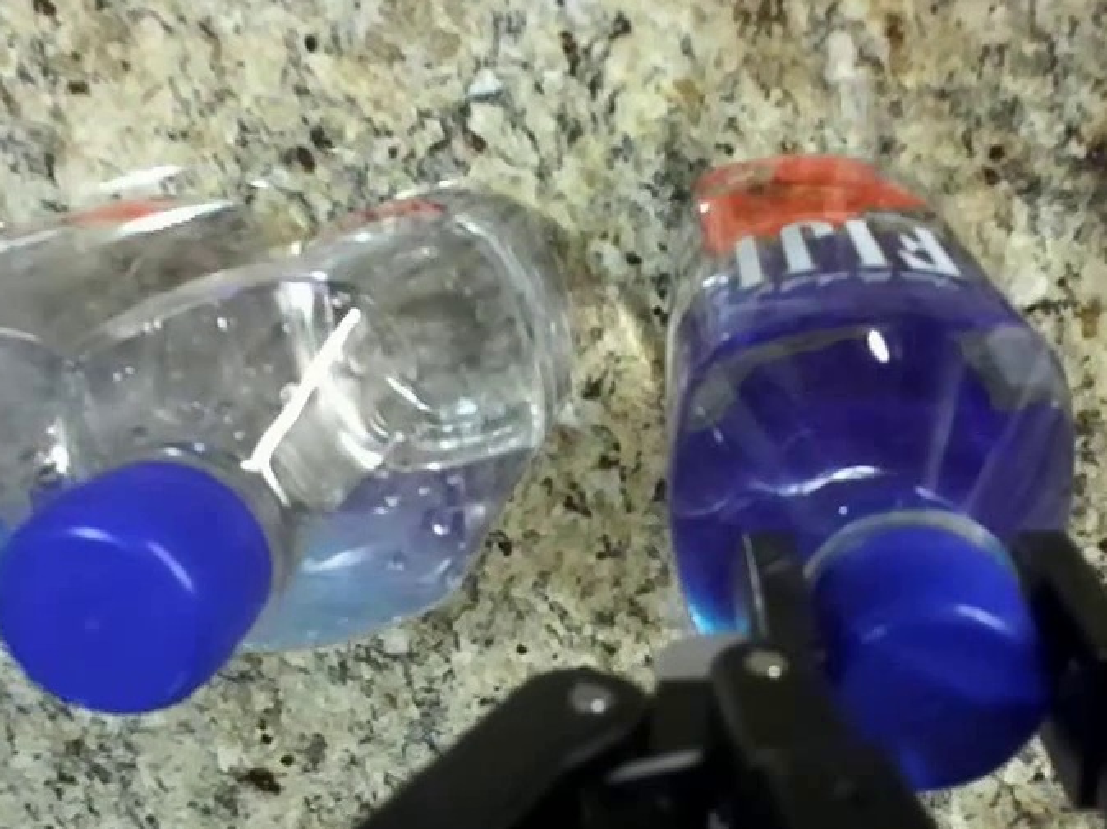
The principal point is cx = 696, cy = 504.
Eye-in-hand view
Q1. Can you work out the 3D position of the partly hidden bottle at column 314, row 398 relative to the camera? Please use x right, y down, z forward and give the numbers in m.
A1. -0.058, -0.016, 0.184

